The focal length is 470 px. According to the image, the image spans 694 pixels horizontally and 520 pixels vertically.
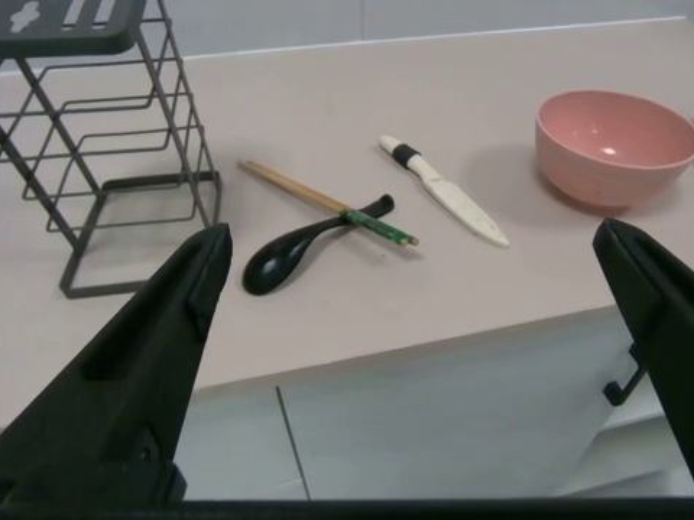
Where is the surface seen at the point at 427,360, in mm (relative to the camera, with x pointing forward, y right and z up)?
(375, 65, -80)

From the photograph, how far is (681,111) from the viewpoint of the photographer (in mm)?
586

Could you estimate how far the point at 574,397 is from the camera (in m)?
0.505

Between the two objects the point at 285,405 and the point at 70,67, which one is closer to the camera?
the point at 285,405

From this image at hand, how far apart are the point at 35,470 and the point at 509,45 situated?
854mm

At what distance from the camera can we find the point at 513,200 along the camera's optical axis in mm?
460

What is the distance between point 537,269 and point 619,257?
0.981ft

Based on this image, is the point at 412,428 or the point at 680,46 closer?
the point at 412,428

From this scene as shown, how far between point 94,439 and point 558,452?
0.698 m

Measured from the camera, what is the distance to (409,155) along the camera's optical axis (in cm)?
50.4

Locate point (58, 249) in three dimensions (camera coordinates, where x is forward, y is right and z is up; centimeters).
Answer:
(43.9, -25.5, 1.0)

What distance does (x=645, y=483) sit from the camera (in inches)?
37.51

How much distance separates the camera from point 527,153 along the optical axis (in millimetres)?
521

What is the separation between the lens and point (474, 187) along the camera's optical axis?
0.478m

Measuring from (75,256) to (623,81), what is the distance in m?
0.725

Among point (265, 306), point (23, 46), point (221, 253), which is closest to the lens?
point (221, 253)

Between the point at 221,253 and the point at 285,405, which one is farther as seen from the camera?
the point at 285,405

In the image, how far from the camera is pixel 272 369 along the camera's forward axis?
1.089 feet

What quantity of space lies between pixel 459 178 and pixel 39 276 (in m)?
0.395

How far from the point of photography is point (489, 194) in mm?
469

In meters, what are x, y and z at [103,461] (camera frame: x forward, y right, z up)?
(0.068, -0.034, -0.028)

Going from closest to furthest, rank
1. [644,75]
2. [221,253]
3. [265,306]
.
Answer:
1. [221,253]
2. [265,306]
3. [644,75]

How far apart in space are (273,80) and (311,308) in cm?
43.9
